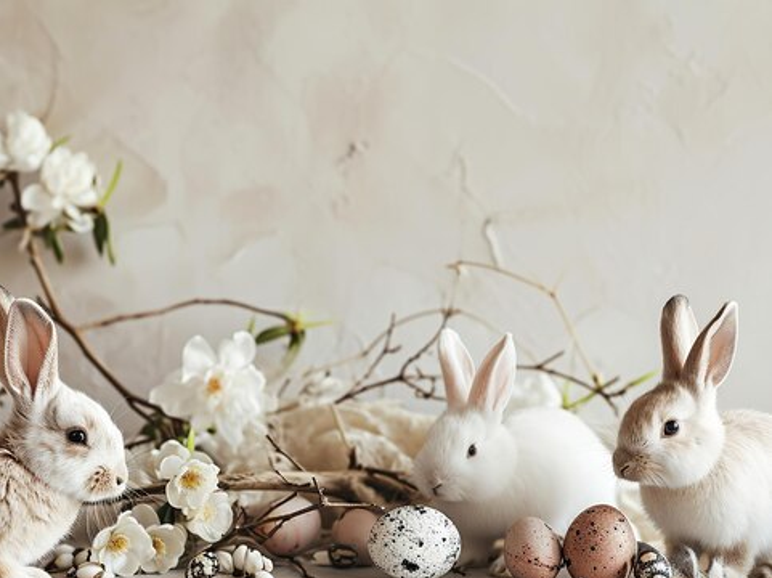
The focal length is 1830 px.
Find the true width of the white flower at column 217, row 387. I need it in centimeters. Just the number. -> 7.4
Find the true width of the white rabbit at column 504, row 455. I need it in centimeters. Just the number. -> 9.9
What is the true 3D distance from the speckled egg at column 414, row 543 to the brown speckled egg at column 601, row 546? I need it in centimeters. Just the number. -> 10.8
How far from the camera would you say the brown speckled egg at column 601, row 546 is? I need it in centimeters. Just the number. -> 105.9
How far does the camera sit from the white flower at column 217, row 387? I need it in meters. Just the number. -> 1.183
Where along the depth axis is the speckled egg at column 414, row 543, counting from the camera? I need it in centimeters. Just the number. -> 107.5
